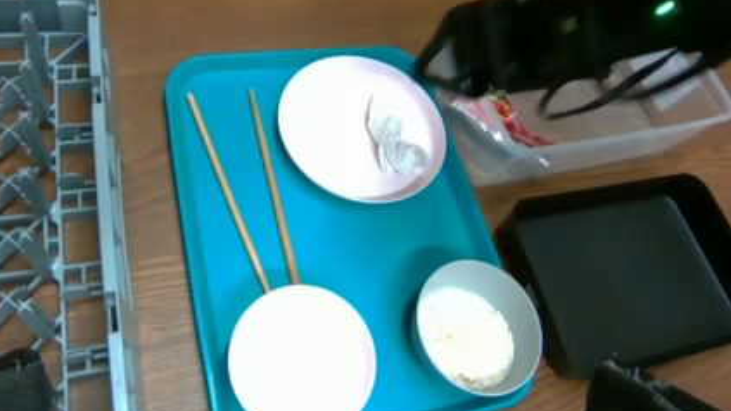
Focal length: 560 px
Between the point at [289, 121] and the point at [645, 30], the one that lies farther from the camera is the point at [289, 121].
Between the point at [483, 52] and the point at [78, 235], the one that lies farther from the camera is the point at [78, 235].
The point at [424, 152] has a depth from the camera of 61.4 cm.
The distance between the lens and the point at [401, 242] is 57.4 cm.
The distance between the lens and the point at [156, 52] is 58.6 cm.
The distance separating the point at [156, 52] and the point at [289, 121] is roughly 16.8 cm.
